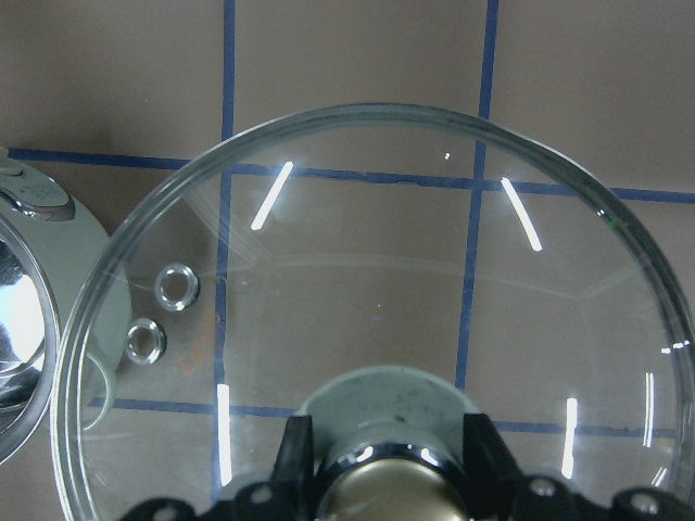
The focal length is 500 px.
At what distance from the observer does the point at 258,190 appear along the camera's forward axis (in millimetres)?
470

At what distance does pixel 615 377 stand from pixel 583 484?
0.11 metres

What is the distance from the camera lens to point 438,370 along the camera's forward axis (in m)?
0.49

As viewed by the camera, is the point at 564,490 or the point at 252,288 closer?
the point at 564,490

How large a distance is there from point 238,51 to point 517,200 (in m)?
0.29

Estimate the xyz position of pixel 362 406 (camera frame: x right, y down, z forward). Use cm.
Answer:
(0.2, 4.6, 15.4)

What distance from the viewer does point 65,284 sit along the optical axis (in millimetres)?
365

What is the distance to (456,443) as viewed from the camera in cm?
14.8

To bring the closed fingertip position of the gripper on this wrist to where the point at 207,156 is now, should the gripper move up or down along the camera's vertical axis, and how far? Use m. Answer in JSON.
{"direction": "up", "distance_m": 0.098}

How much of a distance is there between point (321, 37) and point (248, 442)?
400 mm

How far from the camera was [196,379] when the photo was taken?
0.50 m

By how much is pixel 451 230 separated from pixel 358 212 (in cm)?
8.9

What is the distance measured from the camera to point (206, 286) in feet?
1.58

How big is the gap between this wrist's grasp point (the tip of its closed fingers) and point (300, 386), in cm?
35.2

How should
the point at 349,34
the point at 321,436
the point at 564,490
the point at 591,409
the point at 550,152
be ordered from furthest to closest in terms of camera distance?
the point at 591,409, the point at 349,34, the point at 550,152, the point at 321,436, the point at 564,490

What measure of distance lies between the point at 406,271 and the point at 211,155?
313 mm

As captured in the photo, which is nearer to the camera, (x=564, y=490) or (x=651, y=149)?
(x=564, y=490)

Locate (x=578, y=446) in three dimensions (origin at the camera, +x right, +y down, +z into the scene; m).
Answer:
(0.221, 0.187, 0.493)

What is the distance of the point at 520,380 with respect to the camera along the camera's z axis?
0.49m

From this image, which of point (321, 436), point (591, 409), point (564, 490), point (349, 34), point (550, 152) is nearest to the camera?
point (564, 490)

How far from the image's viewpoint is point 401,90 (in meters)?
0.46

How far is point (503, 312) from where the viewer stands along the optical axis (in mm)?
485

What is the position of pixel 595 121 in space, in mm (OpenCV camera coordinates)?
(223, -126, 463)

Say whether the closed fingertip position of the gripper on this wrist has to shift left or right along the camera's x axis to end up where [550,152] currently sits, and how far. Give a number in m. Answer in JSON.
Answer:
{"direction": "right", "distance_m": 0.063}

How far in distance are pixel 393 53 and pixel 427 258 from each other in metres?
0.19

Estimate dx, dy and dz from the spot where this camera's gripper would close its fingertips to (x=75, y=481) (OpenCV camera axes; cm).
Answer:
(-11.6, 2.4, 2.8)

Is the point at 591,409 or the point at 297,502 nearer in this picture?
the point at 297,502
